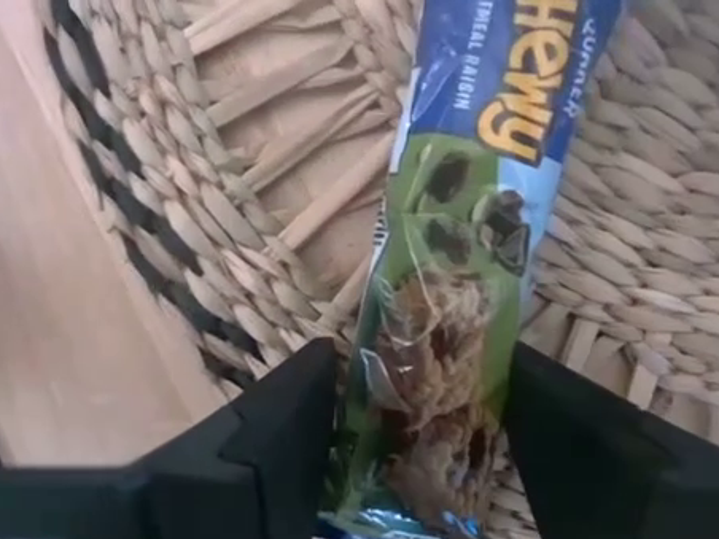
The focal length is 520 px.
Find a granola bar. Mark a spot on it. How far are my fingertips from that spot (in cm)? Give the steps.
Where the fingertips would meet: pixel (421, 372), depth: about 10.9 cm
Granola bar: pixel (476, 239), depth: about 8.6 cm
Ahead = object depth - fingertip depth = 8.6 - 10.9 = -2.3 cm
Right of the fingertips: about 0.7 cm
Down from the fingertips: about -2.6 cm
Distance = sqrt(ahead^2 + right^2 + down^2) = sqrt((-2.3)^2 + 0.7^2 + (-2.6)^2) = 3.5 cm
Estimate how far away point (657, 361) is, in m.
0.105
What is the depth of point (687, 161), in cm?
10.0
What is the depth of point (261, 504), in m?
0.062
